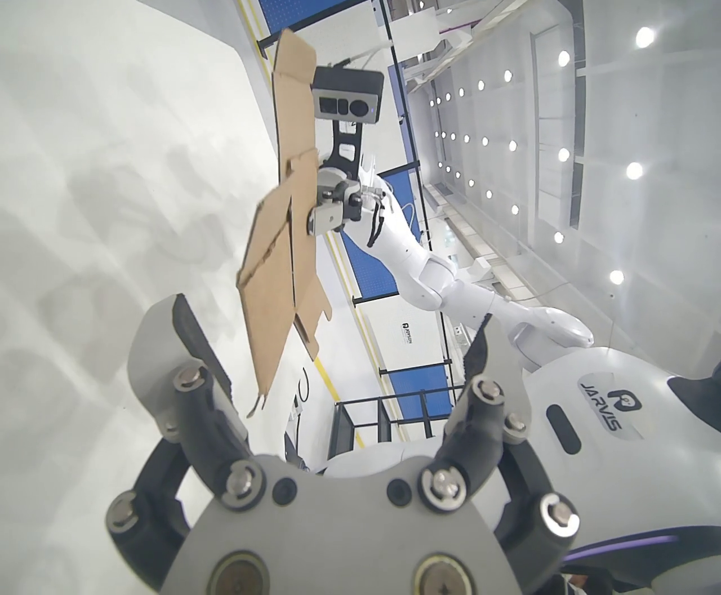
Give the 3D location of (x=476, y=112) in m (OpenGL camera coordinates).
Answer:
(2.718, 3.904, -5.328)

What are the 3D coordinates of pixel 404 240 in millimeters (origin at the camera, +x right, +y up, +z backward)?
(105, 108, -471)

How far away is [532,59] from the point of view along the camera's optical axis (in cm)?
365.2

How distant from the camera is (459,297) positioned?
55.9 centimetres

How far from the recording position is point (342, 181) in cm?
27.0

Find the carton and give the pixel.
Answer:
(288,248)

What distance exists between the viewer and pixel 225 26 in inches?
70.19

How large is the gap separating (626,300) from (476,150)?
4122mm

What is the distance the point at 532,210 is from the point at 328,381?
189.31 inches

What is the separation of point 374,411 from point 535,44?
5.47 m

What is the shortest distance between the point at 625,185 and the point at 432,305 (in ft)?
14.06

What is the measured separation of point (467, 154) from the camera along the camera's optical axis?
5.95m

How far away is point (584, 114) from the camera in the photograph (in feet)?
10.54

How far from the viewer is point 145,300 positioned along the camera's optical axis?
245 mm

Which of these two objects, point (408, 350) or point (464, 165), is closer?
point (408, 350)

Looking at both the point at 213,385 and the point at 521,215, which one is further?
the point at 521,215

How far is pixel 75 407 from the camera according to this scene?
17.3 centimetres

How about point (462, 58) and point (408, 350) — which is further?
point (462, 58)
